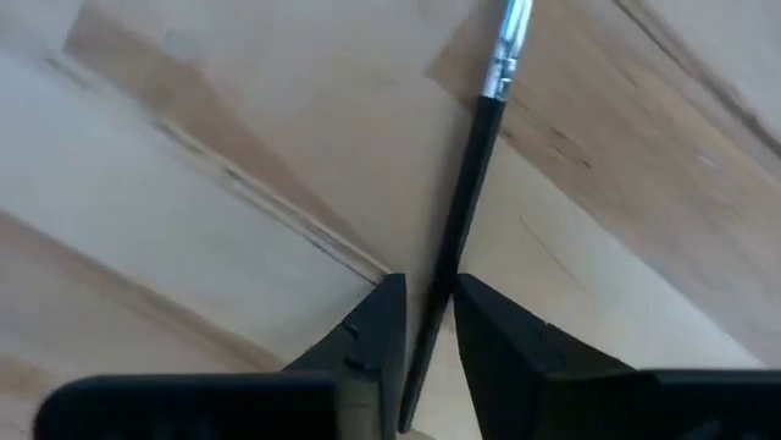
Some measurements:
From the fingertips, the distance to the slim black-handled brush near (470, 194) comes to 3.1 cm.
